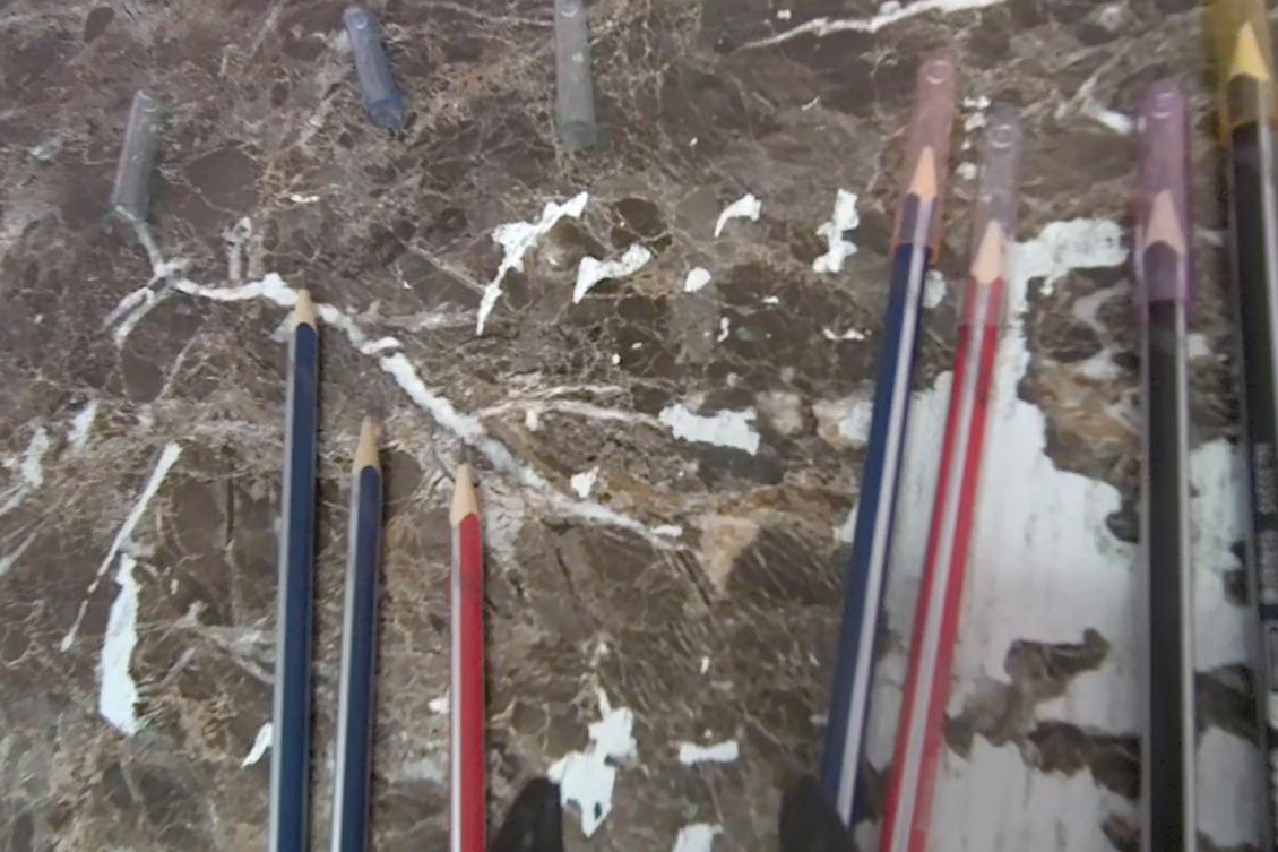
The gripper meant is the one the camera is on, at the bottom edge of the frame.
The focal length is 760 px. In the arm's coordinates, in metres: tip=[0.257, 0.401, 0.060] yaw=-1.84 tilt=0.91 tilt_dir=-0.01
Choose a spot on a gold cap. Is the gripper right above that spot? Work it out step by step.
Gold cap: pixel (1241, 22)
Going straight down, the gripper lands at: (753, 795)
Error right in the picture ≈ 0.109 m
Error up in the picture ≈ 0.136 m
Picture right, in the arm's axes = (cos(yaw), sin(yaw)) = (cos(-1.84), sin(-1.84)) = (-0.266, -0.964)
Picture up, in the arm's axes = (-sin(yaw), cos(yaw)) = (0.964, -0.266)
Move = error right * picture right + error up * picture up = 0.109 * (-0.266, -0.964) + 0.136 * (0.964, -0.266) = (0.102, -0.141) m
Target = tip + move = (0.257, 0.401) + (0.102, -0.141) = (0.359, 0.260) m
Distance to move = sqrt(0.102^2 + (-0.141)^2) = 0.174 m
Lined up (within 0.02 m)? 0.174 >= 0.02, so no
